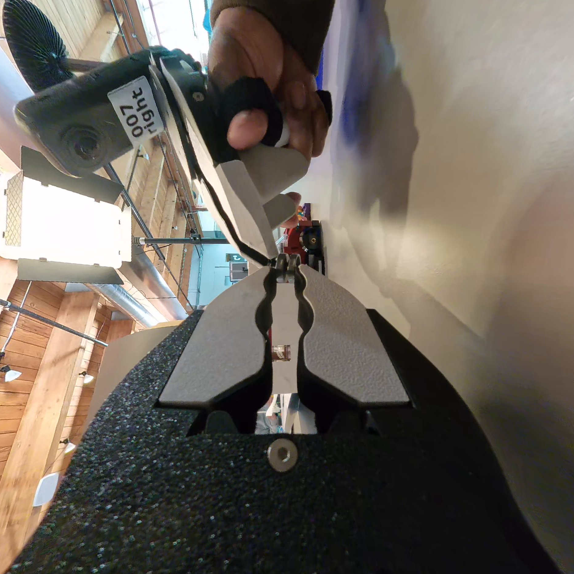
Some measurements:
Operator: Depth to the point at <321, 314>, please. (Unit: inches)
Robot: about 3.6in
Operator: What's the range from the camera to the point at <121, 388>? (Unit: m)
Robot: about 0.066m
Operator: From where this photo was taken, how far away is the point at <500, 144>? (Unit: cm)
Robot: about 7.9cm
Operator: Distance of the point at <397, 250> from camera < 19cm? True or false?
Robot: true
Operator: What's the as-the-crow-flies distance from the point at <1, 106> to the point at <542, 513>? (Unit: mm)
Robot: about 2928mm
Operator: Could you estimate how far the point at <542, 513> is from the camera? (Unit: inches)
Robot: about 2.7in
